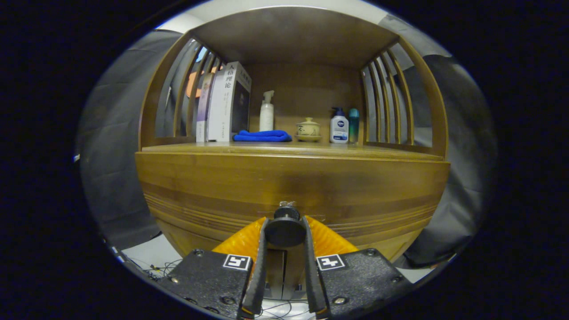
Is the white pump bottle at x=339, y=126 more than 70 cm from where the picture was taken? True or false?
false
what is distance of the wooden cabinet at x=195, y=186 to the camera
I'd say 14.5 cm.
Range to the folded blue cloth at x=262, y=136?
The folded blue cloth at x=262, y=136 sits about 34.0 cm away.
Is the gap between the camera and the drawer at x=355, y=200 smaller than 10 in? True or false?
true
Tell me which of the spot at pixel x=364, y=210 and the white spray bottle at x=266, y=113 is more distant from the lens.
The white spray bottle at x=266, y=113 is further.
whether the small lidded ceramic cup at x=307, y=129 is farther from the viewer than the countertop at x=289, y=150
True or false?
true
